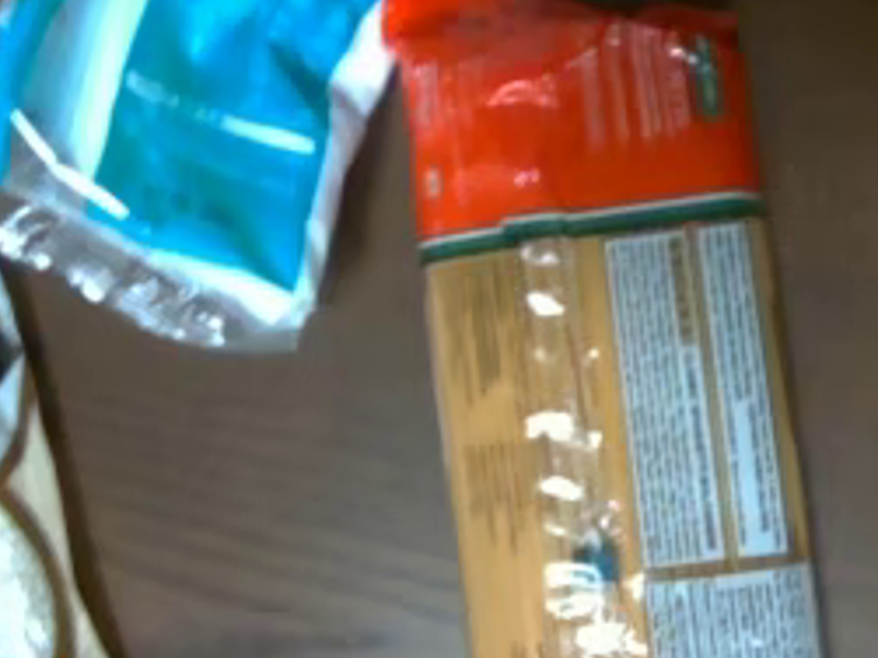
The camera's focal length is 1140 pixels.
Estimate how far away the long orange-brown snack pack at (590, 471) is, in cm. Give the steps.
Physical size ≈ 7.9 cm
Edges: (454, 490), (793, 444)
Apparent size = √((793 − 454)² + (490 − 444)²) = 342 px
Depth = focal length × physical size / apparent size = 1140 × 7.9 / 342 = 26.3 cm
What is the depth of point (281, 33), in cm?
26.8
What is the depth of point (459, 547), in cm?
27.3
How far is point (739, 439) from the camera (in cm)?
25.2
